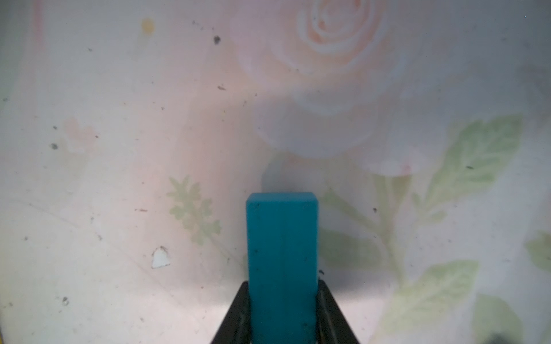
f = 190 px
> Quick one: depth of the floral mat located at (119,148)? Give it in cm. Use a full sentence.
The z-distance from the camera to the floral mat located at (119,148) is 9.7 centimeters.
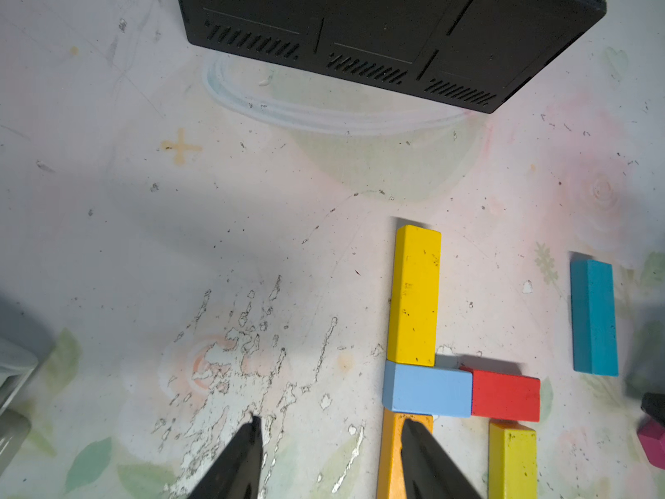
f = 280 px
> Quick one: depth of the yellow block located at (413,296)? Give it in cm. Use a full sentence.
The z-distance from the camera to the yellow block located at (413,296) is 19.3 centimeters.
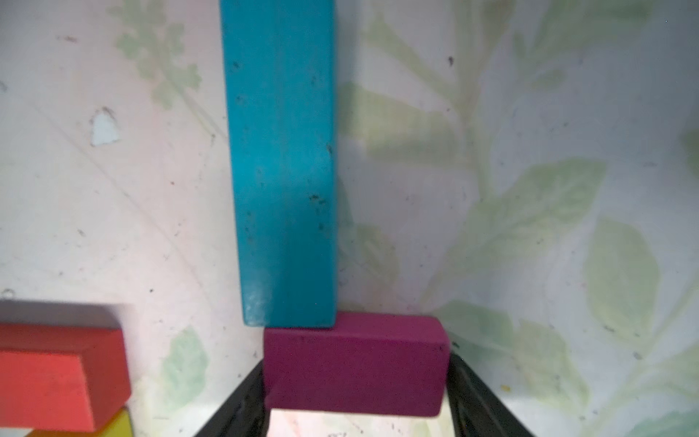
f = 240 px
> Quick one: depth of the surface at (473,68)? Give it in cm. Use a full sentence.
The z-distance from the camera to the surface at (473,68) is 7.7 centimeters.
